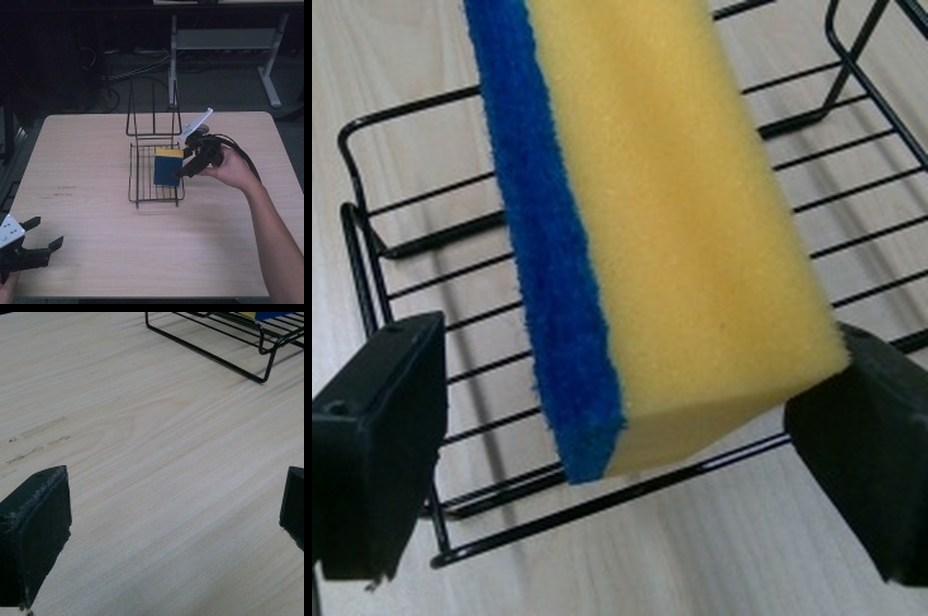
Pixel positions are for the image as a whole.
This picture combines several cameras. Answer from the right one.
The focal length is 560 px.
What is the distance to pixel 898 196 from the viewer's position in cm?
23.7

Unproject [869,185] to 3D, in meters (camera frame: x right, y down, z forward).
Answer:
(0.100, -0.049, 0.235)

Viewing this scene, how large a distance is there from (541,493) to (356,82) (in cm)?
21.4

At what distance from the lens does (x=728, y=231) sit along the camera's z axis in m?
0.07

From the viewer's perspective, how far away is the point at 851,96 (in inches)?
10.07

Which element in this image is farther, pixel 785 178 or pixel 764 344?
pixel 785 178

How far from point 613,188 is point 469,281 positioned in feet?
0.53

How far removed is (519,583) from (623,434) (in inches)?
5.44

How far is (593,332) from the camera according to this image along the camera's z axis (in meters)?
0.06

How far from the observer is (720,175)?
7.1 centimetres

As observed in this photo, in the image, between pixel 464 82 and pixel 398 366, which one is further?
pixel 464 82

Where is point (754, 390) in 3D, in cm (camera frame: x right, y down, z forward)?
(1.5, 0.9, 6.3)

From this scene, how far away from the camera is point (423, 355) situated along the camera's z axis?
86 mm

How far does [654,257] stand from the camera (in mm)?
67

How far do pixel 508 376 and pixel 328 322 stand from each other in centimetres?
7.8

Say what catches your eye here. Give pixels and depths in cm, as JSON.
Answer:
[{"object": "rack", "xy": [919, 242], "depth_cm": 23.0}]

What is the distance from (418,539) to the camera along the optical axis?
18.3 centimetres
